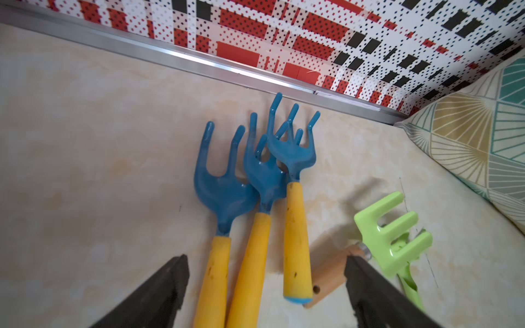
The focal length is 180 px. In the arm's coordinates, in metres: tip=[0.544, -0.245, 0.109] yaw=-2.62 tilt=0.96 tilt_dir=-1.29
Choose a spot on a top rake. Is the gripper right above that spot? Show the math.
Top rake: at (295, 233)
Going straight down, the gripper lands at: (232, 261)
Gap right in the picture ≈ 0.054 m
Gap up in the picture ≈ 0.024 m
Picture right, in the arm's axes = (cos(yaw), sin(yaw)) = (cos(-2.62), sin(-2.62)) = (-0.867, -0.498)
Picture up, in the arm's axes = (-sin(yaw), cos(yaw)) = (0.498, -0.867)
Move = gap right × picture right + gap up × picture up = 0.054 × (-0.867, -0.498) + 0.024 × (0.498, -0.867) = (-0.035, -0.048) m
Target = tip + move = (0.544, -0.245) + (-0.035, -0.048) = (0.509, -0.293) m
Length of the move = √((-0.035)² + (-0.048)²) = 0.059 m
Lined up (within 0.02 m)? 0.059 ≥ 0.02, so no
